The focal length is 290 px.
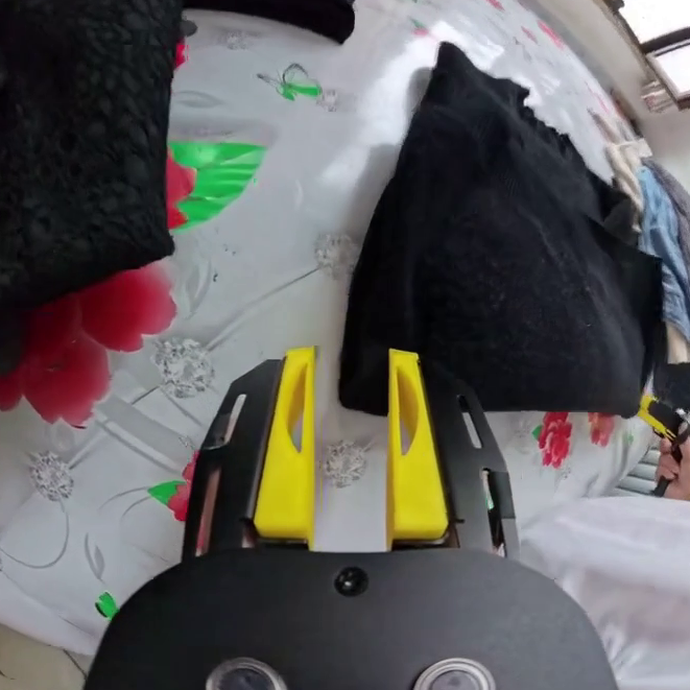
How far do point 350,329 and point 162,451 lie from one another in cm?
12.8

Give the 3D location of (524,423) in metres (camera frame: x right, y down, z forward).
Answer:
(0.166, 0.071, 0.234)

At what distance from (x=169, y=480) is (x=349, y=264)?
6.50 inches

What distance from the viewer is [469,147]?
196 millimetres

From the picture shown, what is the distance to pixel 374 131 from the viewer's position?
0.196 meters

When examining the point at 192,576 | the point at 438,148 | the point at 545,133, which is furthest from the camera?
the point at 545,133

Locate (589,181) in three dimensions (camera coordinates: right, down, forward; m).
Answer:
(0.402, -0.279, 0.339)

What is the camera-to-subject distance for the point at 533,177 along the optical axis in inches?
9.52

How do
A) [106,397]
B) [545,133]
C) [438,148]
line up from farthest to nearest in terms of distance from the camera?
[545,133], [438,148], [106,397]

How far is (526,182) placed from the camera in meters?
0.231

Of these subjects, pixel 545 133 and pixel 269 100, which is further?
pixel 545 133

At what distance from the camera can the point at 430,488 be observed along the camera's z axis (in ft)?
0.223

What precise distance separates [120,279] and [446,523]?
180mm

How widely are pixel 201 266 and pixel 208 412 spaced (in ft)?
0.260

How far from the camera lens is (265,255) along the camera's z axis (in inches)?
6.37

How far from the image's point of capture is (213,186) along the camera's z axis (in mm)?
150

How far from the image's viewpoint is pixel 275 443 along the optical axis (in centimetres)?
8.0

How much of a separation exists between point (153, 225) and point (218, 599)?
0.125 meters

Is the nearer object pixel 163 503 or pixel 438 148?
pixel 163 503

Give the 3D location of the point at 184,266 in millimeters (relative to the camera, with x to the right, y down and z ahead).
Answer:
(-88, -43, 144)

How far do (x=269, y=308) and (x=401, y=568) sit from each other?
14.2cm

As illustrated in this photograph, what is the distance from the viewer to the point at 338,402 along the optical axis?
173 mm
